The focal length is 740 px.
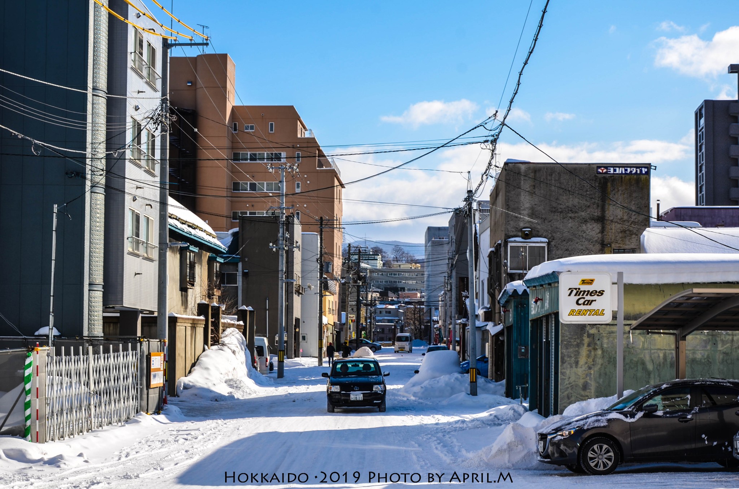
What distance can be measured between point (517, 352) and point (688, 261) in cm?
869

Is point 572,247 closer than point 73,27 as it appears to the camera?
No

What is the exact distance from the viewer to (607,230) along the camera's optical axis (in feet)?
120

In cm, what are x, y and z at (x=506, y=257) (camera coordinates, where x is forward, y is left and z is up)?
(3709, -689, -66)

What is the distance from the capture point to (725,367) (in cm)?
1947

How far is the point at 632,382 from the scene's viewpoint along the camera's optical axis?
19.6 m

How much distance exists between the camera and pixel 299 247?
5147 centimetres

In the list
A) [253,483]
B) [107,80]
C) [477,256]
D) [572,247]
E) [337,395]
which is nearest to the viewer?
[253,483]

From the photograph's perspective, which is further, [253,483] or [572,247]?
[572,247]

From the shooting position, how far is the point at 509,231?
3662cm

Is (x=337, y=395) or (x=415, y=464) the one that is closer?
(x=415, y=464)

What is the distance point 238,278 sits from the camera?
198ft

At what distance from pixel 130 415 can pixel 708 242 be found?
29.7 metres

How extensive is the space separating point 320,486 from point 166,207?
45.3 feet

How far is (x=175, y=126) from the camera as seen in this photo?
7488 cm

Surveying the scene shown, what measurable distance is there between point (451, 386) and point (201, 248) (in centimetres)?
1552

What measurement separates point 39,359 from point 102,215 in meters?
12.5

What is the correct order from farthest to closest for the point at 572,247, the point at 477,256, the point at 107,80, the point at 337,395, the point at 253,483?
the point at 477,256 > the point at 572,247 > the point at 107,80 > the point at 337,395 > the point at 253,483

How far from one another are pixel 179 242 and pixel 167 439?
52.5ft

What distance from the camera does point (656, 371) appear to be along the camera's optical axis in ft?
64.5

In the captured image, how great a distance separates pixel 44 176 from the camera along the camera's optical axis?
25562 mm

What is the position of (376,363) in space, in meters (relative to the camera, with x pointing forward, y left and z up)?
(23.97, -0.24, -3.87)

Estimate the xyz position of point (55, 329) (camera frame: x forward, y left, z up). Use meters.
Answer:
(24.92, 10.61, -2.86)
